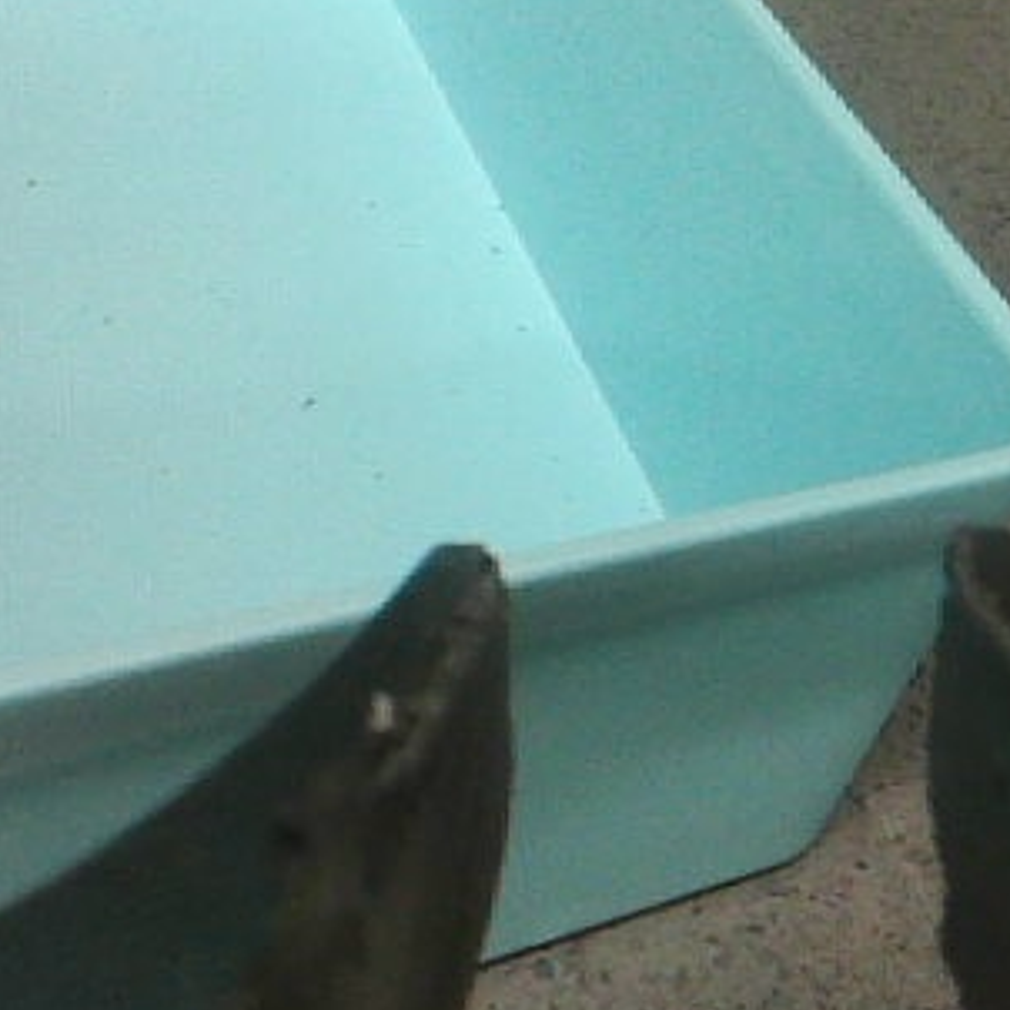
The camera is 241 mm above the floor.
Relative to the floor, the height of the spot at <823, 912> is 0 mm.
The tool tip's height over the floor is 144 mm.
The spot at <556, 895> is 18 mm above the floor.
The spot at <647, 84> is 79 mm above the floor.
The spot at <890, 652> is 61 mm above the floor.
